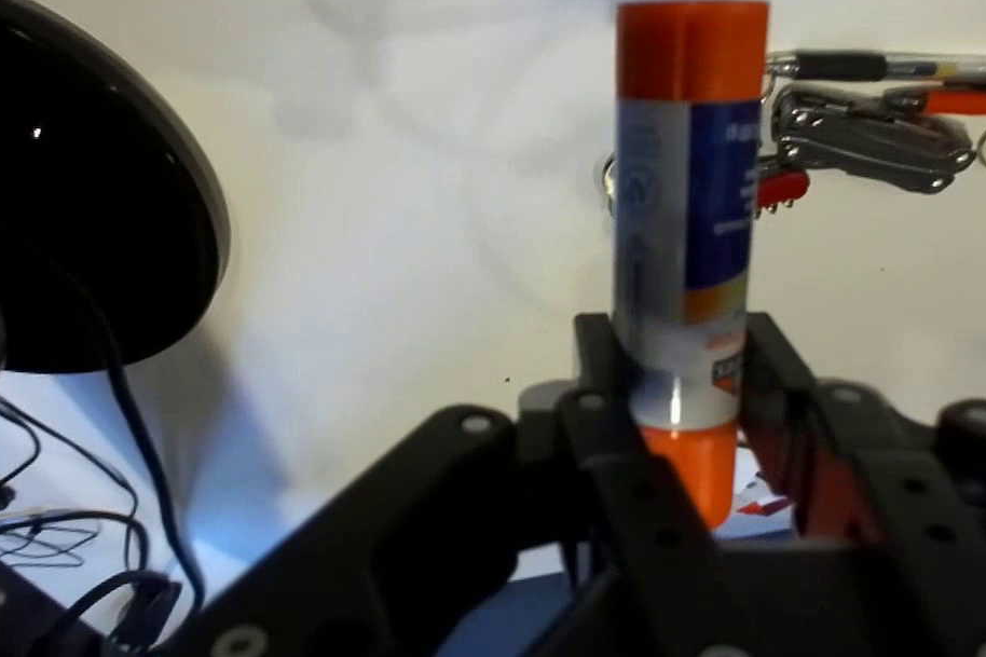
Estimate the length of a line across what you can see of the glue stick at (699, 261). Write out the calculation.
Real size: about 2.4 cm
Edges: (615, 256), (748, 265)
Apparent size = sqrt((748 - 615)^2 + (265 - 256)^2) = 133 px
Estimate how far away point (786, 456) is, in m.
0.138
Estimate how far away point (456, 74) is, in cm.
31.3
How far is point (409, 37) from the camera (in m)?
0.300
